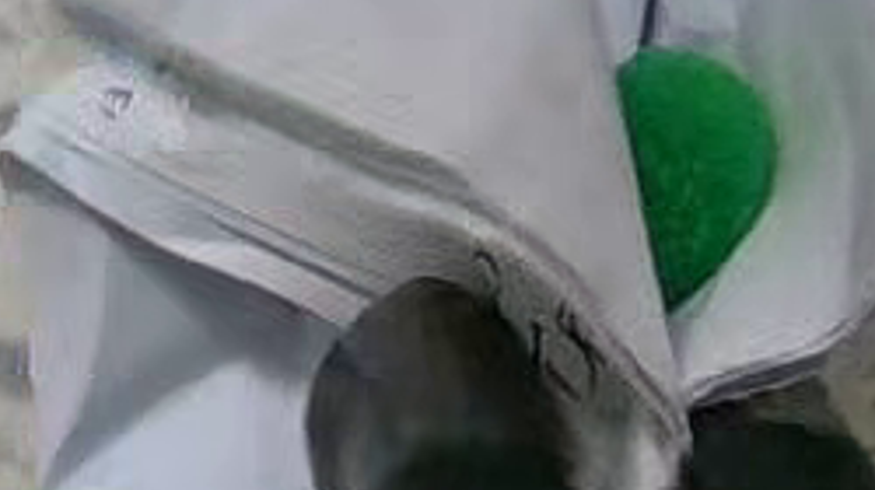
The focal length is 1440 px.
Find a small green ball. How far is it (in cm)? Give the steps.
Pixel: (698, 124)
Endpoints: (685, 52), (726, 258)
Span in pixels = √((726 - 685)² + (258 - 52)²) = 210 px
Actual span ≈ 1.5 cm
Depth = focal length · actual span / span in pixels = 1440 · 1.5 / 210 = 10.3 cm
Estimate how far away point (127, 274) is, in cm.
12.8
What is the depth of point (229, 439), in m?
0.13
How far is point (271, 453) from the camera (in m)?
0.13
